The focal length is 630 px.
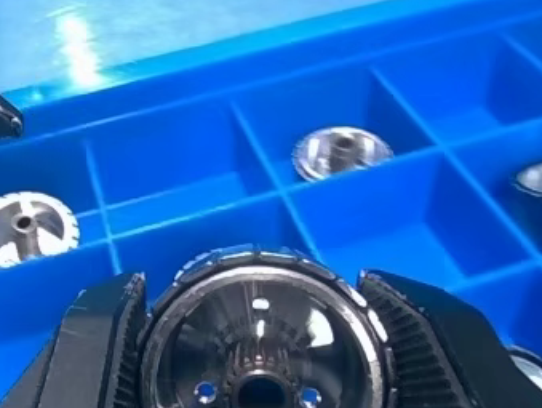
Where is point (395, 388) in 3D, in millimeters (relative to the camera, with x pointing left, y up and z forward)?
(-16, -24, 84)

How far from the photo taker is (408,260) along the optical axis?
8.94 inches

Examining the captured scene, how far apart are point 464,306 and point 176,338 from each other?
0.125ft

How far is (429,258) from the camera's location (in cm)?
22.7

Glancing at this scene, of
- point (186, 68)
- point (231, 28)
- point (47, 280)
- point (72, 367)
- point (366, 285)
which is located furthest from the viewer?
point (231, 28)

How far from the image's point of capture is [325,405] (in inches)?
3.32

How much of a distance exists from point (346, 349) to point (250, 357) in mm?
13

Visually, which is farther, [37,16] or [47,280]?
[37,16]

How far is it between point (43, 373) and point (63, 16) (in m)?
0.340

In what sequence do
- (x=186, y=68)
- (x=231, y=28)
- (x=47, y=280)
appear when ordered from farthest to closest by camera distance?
(x=231, y=28) > (x=186, y=68) > (x=47, y=280)

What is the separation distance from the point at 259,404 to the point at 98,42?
0.996 feet

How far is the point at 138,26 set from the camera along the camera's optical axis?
35.8 centimetres

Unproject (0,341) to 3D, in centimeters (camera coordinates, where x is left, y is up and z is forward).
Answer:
(8.8, -4.5, 19.5)

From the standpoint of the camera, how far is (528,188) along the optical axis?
0.734 feet

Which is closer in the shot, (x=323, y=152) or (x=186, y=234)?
(x=186, y=234)

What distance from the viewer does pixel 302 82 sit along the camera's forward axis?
23.5cm

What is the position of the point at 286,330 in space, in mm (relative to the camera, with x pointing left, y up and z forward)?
(-2, -17, 86)

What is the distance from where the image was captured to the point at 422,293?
0.088m

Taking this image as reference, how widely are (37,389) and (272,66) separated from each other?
17.7 cm

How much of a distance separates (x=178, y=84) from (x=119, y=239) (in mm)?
62

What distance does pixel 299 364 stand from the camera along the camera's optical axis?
8.5 cm

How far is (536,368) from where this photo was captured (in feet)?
0.574
